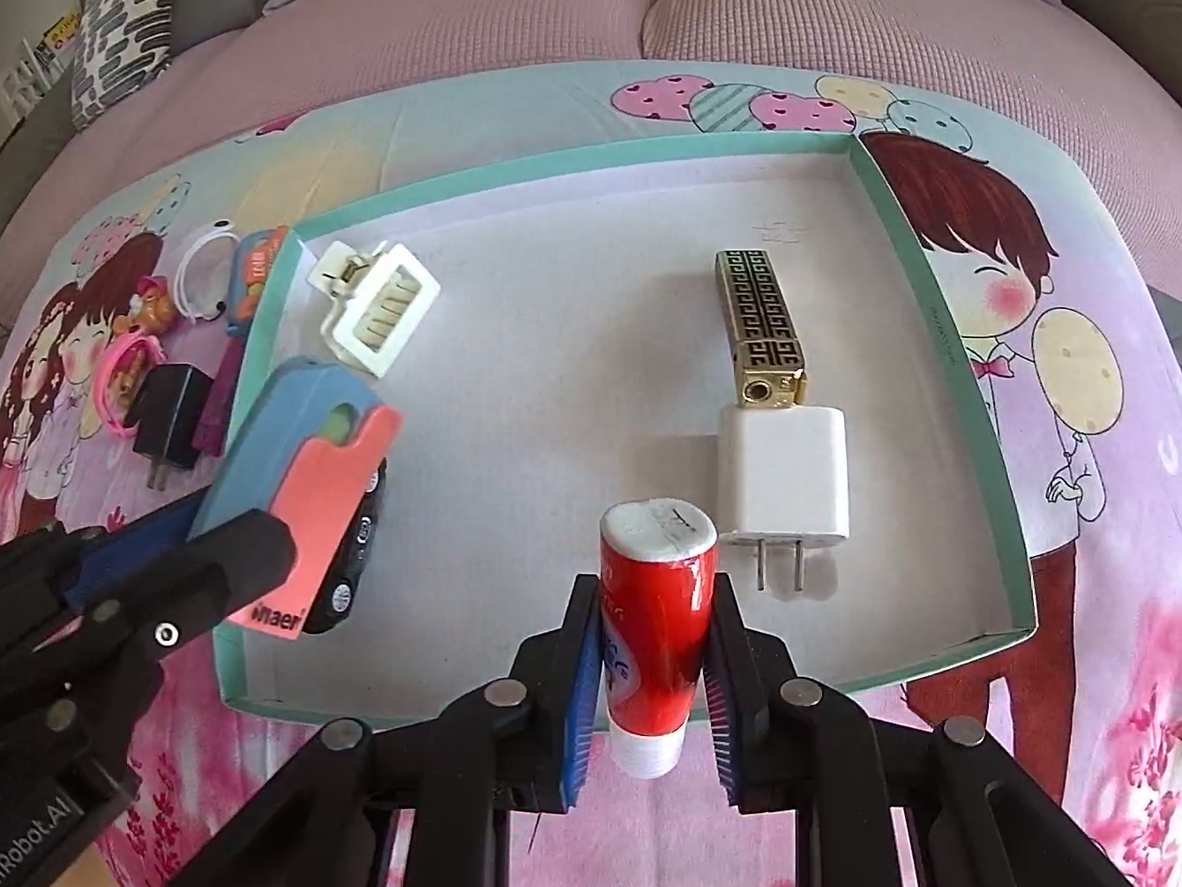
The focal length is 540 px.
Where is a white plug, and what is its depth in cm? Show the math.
Location: (784, 488)
Edges: (718, 498), (848, 498)
Apparent size = 848 − 718 = 130 px
True size ≈ 4.1 cm
Depth = focal length × true size / apparent size = 540 × 4.1 / 130 = 17.0 cm
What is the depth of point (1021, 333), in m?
0.200
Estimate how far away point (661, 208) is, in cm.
23.7
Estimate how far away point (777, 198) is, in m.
0.236
